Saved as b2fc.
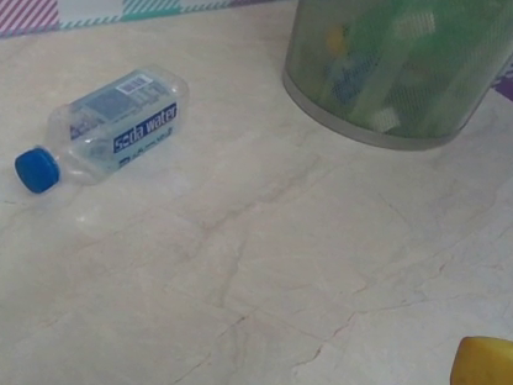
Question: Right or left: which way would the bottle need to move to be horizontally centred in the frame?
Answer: right

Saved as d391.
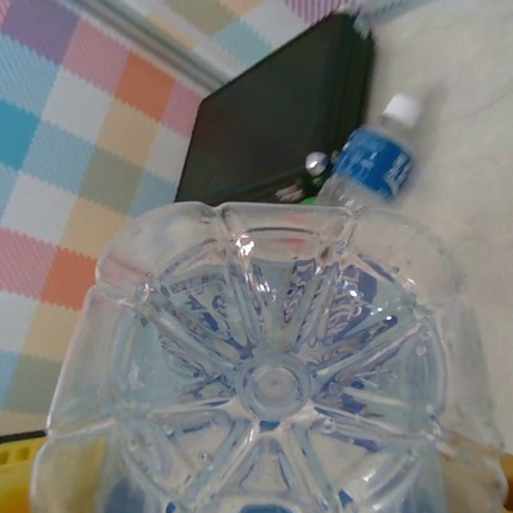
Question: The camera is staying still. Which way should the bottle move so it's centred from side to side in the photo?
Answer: left

